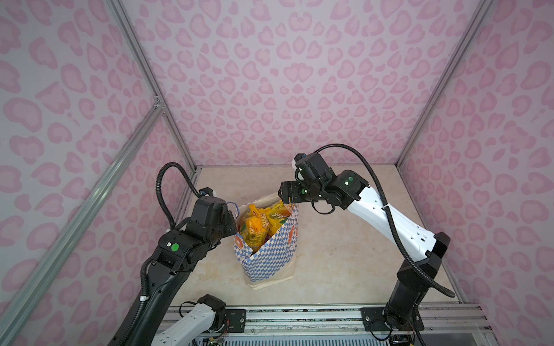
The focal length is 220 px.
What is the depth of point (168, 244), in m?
0.423
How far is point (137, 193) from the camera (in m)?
0.825
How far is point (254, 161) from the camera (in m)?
1.242
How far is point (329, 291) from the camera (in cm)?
81.6
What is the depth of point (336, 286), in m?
0.827
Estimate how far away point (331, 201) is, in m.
0.503
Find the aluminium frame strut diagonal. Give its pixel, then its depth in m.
(128, 144), 0.750 m
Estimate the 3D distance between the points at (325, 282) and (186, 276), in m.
0.572
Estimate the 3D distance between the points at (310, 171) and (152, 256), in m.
0.379
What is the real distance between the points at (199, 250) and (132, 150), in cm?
52.2
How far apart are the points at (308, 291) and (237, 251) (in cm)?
32.3
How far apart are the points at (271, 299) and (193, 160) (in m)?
0.844
